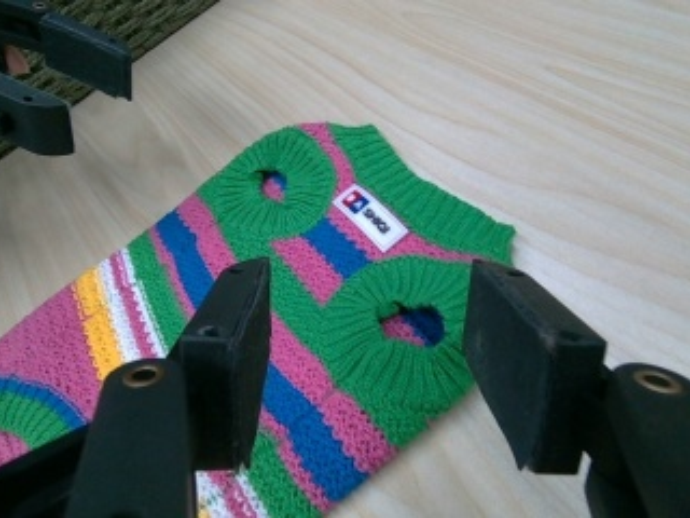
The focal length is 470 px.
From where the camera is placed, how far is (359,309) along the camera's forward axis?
17.9cm

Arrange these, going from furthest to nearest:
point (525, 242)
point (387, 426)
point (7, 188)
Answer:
1. point (7, 188)
2. point (525, 242)
3. point (387, 426)

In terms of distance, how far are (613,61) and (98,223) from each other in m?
0.282

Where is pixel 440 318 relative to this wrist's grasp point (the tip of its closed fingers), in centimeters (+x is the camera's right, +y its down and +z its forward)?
(3.0, 1.4, 5.5)

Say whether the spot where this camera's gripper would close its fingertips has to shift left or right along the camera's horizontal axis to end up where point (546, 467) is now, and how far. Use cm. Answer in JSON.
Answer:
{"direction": "right", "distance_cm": 2.8}

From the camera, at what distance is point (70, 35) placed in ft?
0.632

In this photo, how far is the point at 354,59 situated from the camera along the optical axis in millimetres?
277

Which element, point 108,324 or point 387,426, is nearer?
point 387,426

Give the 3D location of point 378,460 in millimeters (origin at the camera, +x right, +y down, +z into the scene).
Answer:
(11, 67, 156)

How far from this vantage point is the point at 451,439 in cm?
16.1

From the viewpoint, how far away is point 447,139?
0.228 meters

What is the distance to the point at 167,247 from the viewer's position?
0.227 m

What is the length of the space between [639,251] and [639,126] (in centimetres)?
6.3

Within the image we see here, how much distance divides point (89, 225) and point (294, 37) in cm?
17.4

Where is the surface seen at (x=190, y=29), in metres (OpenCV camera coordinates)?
(-0.116, -0.172, 0.344)

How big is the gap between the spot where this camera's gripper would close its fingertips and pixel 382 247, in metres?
0.084

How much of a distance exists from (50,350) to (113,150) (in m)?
0.141

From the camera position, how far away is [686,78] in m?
0.212

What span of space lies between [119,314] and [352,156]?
0.133 metres

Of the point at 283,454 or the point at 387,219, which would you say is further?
the point at 387,219

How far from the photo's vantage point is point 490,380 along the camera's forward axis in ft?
0.300

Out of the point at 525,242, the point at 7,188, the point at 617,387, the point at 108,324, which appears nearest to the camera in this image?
the point at 617,387

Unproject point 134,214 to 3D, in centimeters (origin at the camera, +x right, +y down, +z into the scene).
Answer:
(-11.8, -2.5, 25.8)

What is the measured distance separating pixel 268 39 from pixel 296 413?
9.83 inches

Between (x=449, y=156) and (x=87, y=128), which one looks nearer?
(x=449, y=156)

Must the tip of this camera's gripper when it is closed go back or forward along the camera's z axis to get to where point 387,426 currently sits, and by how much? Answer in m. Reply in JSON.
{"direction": "forward", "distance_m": 0.045}

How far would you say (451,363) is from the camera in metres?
0.158
